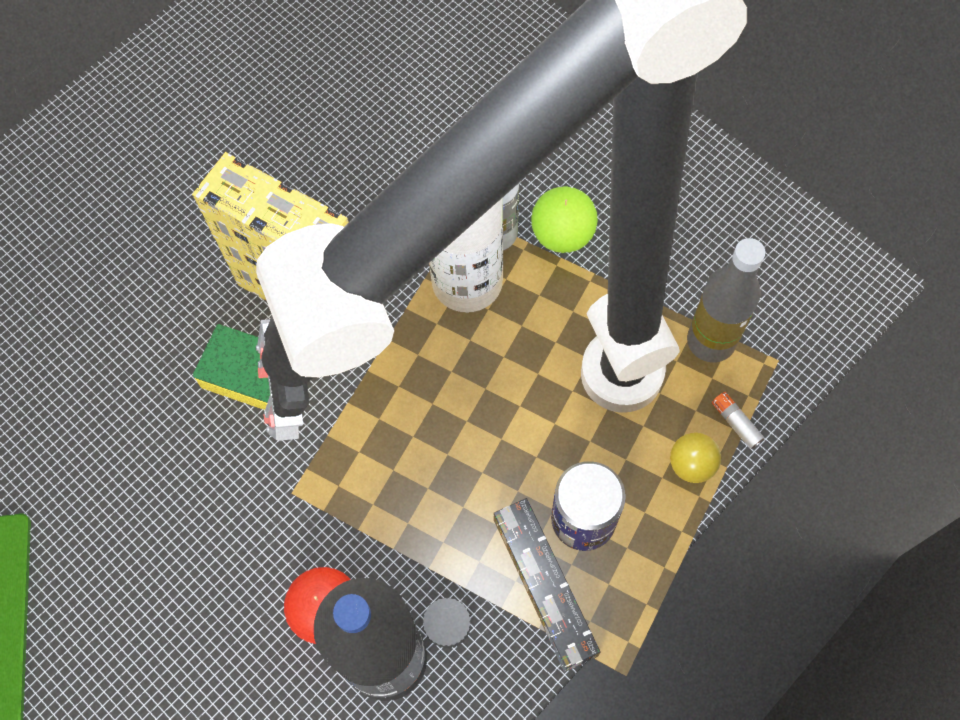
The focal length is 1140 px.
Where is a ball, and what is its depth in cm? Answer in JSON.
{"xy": [695, 457], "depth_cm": 126.0}
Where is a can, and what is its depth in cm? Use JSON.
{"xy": [587, 505], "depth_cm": 118.7}
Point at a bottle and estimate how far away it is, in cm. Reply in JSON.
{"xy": [370, 638], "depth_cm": 98.0}
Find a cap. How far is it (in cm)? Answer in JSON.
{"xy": [447, 623], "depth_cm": 123.2}
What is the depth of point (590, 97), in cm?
70.4
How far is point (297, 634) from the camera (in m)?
1.209
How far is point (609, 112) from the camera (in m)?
1.496
